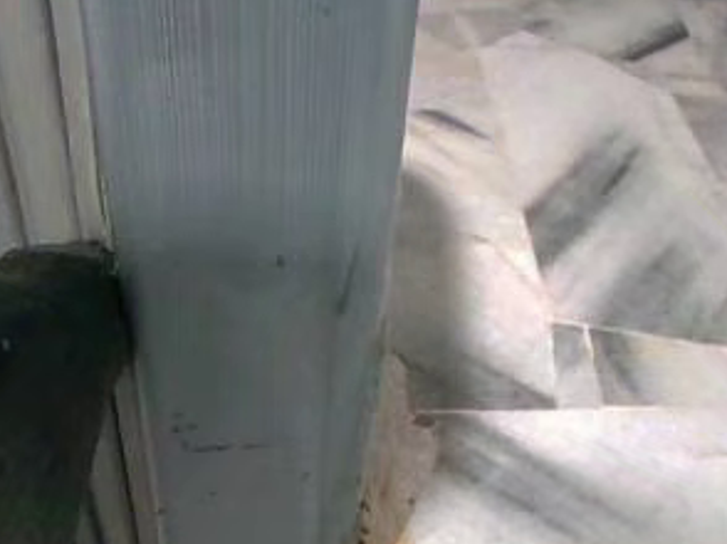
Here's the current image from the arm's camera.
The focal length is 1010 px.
Operator: the depth at the point at (691, 312)? (Unit: meters) A rough figure will do. Number only.
Robot: 1.21
Operator: Depth reading at the fridge door @ (243, 134)? (Unit: meters) A rough figure will do. Number only.
Robot: 0.09
Operator: what is distance between the point at (691, 312) and the point at (110, 122)
(Unit: meters) A rough figure will do. Number only.
Robot: 1.19
Operator: How far does the point at (92, 250) lie from the point of view of this shot? (Unit: meters) A rough figure will do. Number only.
Robot: 0.09
Operator: Which is nearer in depth, the point at (592, 520) or the point at (268, 144)?
Robot: point at (268, 144)
Operator: Nearer to camera: the point at (681, 448), or the point at (110, 122)?
Robot: point at (110, 122)
Operator: What's the straight distance from the point at (347, 117) over to the point at (92, 250)? (Unit: meters) A rough figure will do. Number only.
Robot: 0.03
